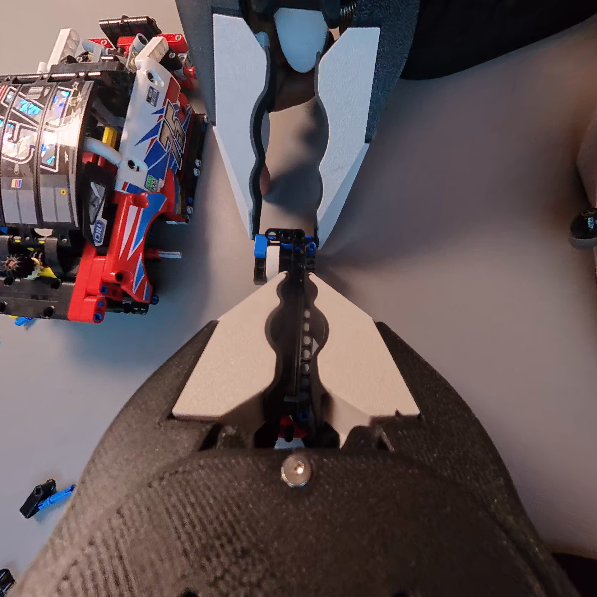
Operator: From the camera's point of view, is point (x=284, y=208) more than 10 in away? (Y/N)
Robot: N.
Operator: how far between the long black beam assembly at (x=302, y=342) and point (x=15, y=507)
Tell me briefly.
Robot: 9.2 in
Operator: Which one's nearer, the long black beam assembly at (x=302, y=342) or point (x=555, y=57)? Tell me briefly.
Robot: Going with the long black beam assembly at (x=302, y=342).
